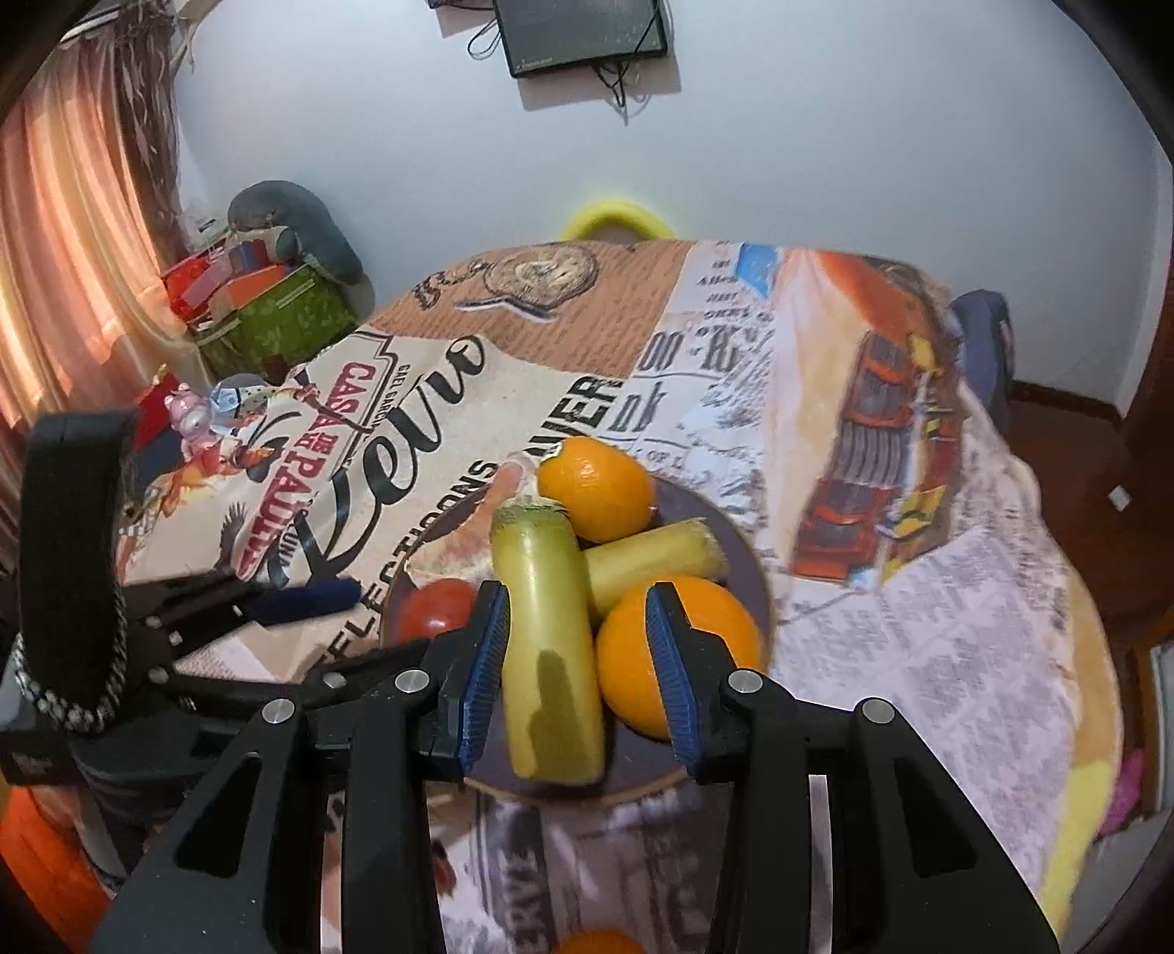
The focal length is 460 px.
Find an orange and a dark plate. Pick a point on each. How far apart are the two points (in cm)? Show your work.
Orange: pixel (605, 492), depth ≈ 21.4 cm
Dark plate: pixel (642, 763), depth ≈ 15.8 cm
Offset across the image ≈ 11.0 cm
Depth offset = 21.4 - 15.8 = 5.6 cm
Total distance = √(offset across the image² + depth offset²) = √(11.0² + 5.6²) = 12.3 cm
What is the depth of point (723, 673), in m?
0.08
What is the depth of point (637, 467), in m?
0.22
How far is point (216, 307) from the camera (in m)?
1.03
